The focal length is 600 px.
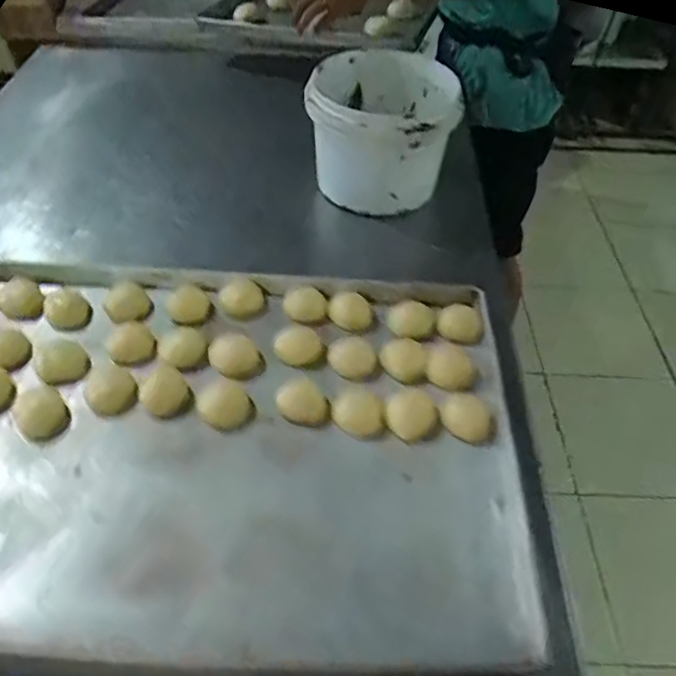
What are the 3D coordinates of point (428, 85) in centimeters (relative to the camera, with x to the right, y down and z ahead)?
(14.0, -39.2, 92.5)

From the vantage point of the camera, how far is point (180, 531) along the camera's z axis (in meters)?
0.574

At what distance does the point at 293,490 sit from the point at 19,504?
0.265m

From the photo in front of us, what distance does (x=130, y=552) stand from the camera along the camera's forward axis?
555 mm

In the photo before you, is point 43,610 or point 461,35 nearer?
point 43,610

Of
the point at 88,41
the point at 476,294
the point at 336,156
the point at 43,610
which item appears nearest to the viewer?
the point at 43,610

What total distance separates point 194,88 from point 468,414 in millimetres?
922

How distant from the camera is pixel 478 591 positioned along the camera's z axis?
54.9 cm

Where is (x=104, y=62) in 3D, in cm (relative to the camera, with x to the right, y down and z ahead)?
(-51.5, -60.6, 131.6)

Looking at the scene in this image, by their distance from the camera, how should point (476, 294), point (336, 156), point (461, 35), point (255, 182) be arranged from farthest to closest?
point (461, 35), point (255, 182), point (336, 156), point (476, 294)

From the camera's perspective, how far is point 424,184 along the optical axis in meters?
0.903

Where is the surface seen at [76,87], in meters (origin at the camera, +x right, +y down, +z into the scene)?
(-0.556, -0.532, 1.268)

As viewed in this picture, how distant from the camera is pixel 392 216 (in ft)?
2.990

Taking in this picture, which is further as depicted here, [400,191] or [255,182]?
[255,182]

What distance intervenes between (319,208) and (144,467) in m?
0.518

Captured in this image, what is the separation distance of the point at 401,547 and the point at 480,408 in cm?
17.5

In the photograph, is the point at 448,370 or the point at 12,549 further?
the point at 448,370

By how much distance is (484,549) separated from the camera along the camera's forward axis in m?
0.570

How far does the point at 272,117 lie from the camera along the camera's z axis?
41.06 inches

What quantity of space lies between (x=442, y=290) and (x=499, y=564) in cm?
33.7

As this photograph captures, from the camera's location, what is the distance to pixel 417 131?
80.1cm

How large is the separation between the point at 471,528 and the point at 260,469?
221 mm

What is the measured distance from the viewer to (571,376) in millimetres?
1749
